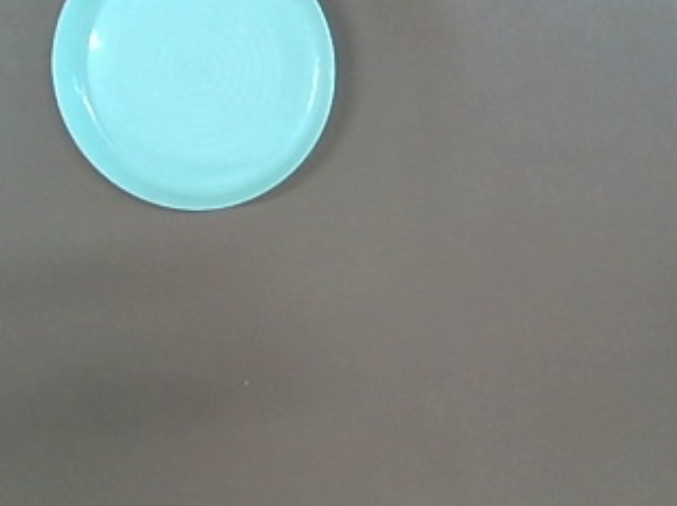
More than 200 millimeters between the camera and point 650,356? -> yes
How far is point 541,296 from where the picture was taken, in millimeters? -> The camera is 577 millimeters from point 541,296.
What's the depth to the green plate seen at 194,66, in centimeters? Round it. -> Depth: 55 centimeters.
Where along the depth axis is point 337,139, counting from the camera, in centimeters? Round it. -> Depth: 56 centimeters.
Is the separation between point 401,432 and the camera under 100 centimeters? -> yes
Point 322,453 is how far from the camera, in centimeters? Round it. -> Depth: 60 centimeters.
